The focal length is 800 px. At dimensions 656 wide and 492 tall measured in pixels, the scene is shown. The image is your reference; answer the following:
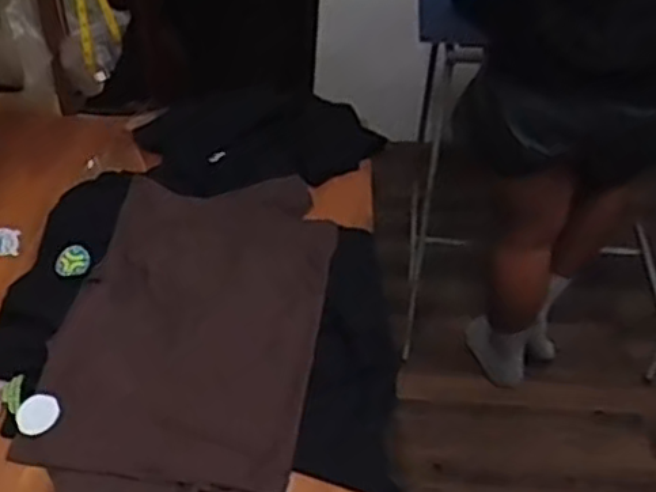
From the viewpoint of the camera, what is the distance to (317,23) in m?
2.642

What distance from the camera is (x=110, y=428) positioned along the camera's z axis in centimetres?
96.7

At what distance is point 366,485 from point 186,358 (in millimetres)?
285

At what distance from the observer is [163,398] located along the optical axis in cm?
99.0

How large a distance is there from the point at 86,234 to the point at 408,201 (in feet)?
4.404

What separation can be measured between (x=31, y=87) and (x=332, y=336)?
796 millimetres

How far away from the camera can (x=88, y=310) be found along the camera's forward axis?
1.083 meters

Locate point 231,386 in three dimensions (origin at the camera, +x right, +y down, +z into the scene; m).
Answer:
(-0.125, 0.182, 1.021)

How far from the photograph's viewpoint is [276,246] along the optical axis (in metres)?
1.200

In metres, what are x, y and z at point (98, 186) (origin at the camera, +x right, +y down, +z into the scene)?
(-0.375, -0.097, 1.294)

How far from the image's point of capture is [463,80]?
1.726 meters

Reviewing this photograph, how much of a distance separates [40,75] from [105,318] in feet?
2.054

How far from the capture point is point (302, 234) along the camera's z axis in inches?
48.60

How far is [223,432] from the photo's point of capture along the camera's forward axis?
0.973 m

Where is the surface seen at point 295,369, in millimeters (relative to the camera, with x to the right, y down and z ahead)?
(-44, 164, 1058)

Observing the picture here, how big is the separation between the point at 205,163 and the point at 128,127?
171 mm

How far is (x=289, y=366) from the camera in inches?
41.68
